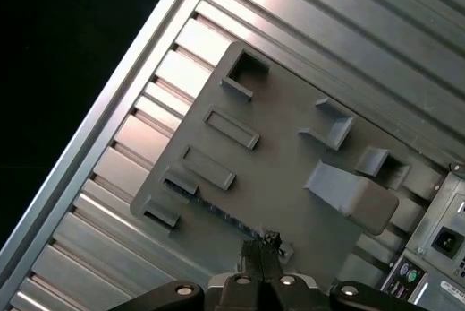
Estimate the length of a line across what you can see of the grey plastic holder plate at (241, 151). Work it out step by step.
Physical size ~ 21.6 cm
Edge pixels: (181, 125), (356, 239)
Size in pixels = sqrt((356 - 181)**2 + (239 - 125)**2) = 209 px
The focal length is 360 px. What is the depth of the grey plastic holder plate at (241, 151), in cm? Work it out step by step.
Depth = focal length * physical size / size in pixels = 360 * 21.6 / 209 = 37.2 cm
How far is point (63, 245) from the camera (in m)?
0.369
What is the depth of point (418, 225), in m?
0.361
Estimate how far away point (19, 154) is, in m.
1.179
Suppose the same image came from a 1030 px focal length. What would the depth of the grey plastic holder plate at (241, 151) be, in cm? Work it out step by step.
Depth = focal length * physical size / size in pixels = 1030 * 21.6 / 209 = 106.4 cm
